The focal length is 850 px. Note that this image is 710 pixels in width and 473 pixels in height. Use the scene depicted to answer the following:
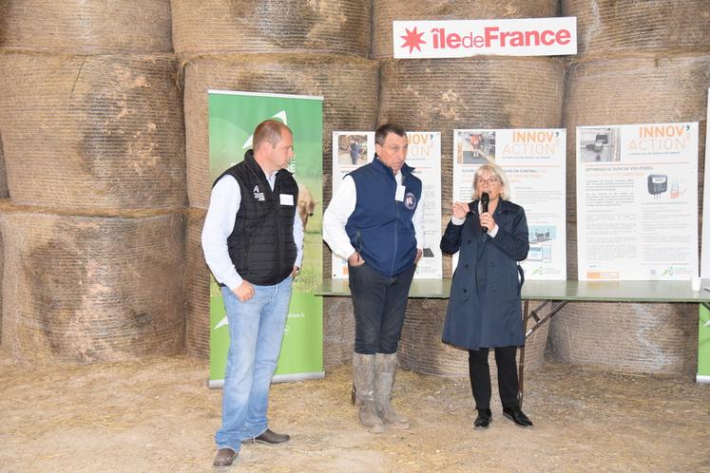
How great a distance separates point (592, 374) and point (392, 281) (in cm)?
195

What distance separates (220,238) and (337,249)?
793 millimetres

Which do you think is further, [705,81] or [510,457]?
[705,81]

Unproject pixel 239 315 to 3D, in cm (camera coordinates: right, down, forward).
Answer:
(-54, 37, 396)

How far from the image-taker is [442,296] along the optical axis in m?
4.86

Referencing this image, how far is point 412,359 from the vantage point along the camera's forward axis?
227 inches

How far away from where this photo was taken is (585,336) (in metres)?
5.82

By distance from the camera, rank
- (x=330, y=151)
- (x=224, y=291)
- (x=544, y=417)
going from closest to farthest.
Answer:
(x=224, y=291) < (x=544, y=417) < (x=330, y=151)

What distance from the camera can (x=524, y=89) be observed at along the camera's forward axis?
5516 millimetres

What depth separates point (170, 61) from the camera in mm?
5922

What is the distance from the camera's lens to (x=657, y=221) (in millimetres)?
5328

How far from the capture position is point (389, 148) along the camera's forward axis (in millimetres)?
4418

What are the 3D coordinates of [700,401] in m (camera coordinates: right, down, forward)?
(2.08, 0.99, 5.11)

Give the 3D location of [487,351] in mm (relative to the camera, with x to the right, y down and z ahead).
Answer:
(708, 619, 4543)

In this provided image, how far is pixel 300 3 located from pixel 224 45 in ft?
1.87

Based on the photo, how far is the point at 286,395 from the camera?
5242 millimetres

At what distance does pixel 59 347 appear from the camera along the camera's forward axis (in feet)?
19.3

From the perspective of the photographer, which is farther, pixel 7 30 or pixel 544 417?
pixel 7 30

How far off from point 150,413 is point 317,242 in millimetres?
1462

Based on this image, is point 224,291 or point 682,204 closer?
point 224,291

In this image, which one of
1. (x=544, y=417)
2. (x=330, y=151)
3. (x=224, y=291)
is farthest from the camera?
(x=330, y=151)

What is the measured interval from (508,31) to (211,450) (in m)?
3.12

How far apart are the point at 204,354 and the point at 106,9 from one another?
2.47 metres
